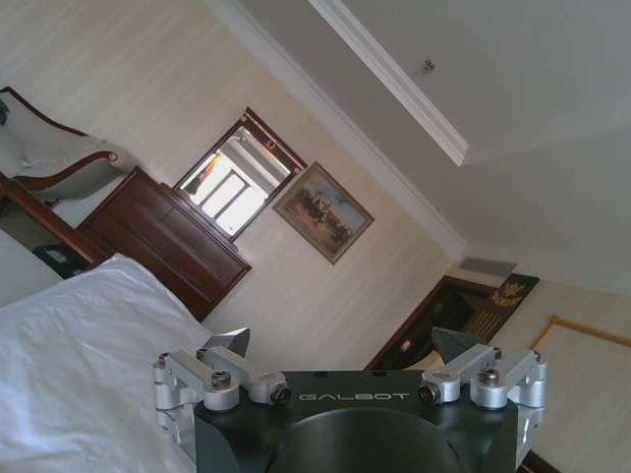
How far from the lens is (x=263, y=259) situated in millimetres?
3700

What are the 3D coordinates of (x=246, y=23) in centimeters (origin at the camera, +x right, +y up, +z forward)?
(-59.3, 184.3, 350.9)

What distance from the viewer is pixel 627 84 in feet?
5.794

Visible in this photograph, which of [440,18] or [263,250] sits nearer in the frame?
[440,18]

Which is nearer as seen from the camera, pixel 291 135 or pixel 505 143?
pixel 505 143

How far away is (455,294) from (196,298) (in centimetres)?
242.1

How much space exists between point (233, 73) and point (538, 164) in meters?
2.587

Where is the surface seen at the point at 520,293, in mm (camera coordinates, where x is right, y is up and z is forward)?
(1548, -432, 2985)

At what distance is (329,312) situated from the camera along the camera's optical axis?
3.849 metres

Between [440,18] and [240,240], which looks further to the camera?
[240,240]

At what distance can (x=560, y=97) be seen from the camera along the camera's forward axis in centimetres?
206.1

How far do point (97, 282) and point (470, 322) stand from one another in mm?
2784

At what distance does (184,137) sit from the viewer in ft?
11.515

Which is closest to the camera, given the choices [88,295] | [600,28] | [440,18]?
[88,295]

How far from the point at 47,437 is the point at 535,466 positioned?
7.098ft

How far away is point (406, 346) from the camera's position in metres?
3.887

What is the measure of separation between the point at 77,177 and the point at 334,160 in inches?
83.23

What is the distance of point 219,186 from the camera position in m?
3.555

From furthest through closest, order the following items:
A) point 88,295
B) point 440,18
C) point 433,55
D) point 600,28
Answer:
point 433,55 > point 440,18 > point 600,28 > point 88,295

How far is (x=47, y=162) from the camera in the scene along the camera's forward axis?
2705 millimetres

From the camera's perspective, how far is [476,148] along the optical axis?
288.5 centimetres

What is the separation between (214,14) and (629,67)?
3.111m

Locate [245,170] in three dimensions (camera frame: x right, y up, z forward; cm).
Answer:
(-61.8, 58.6, 360.1)
